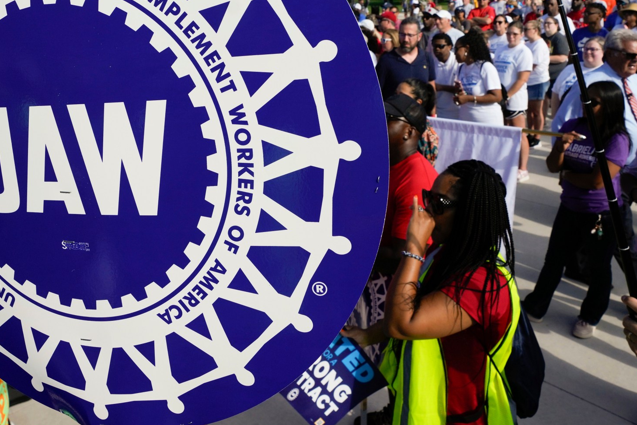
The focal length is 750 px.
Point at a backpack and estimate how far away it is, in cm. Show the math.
Pixel: (525, 369)
Endpoints: (523, 309), (525, 416)
Apparent size = sqrt((525 - 523)^2 + (416 - 309)^2) = 107 px
Real size ≈ 32.0 cm
Distance = focal length * real size / apparent size = 750 * 32.0 / 107 = 224.3 cm
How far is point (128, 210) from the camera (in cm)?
123.1
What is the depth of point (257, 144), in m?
1.143
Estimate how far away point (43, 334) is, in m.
1.323
